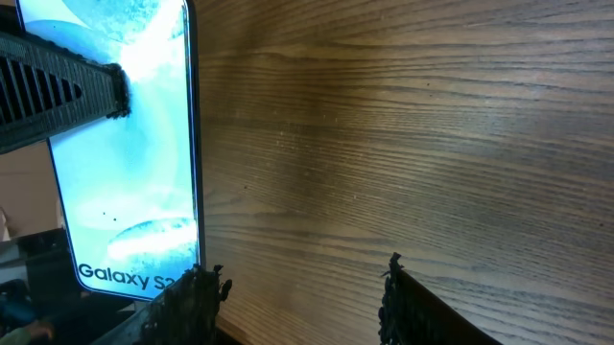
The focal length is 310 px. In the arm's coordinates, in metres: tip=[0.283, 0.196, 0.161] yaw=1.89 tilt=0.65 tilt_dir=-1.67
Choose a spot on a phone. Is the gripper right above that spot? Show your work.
Phone: at (125, 172)
Spot straight below the gripper: (437, 185)
Gap right in the picture ~ -0.103 m
Gap up in the picture ~ 0.024 m
Picture right, in the arm's axes = (cos(yaw), sin(yaw)) = (cos(1.89), sin(1.89)) = (-0.314, 0.949)
Picture up, in the arm's axes = (-sin(yaw), cos(yaw)) = (-0.949, -0.314)
Move = gap right * picture right + gap up * picture up = -0.103 * (-0.314, 0.949) + 0.024 * (-0.949, -0.314) = (0.010, -0.105) m
Target = tip + move = (0.283, 0.196) + (0.010, -0.105) = (0.293, 0.091) m
Distance to move = sqrt(0.010**2 + (-0.105)**2) = 0.105 m
Lined up (within 0.02 m)? 0.105 >= 0.02, so no
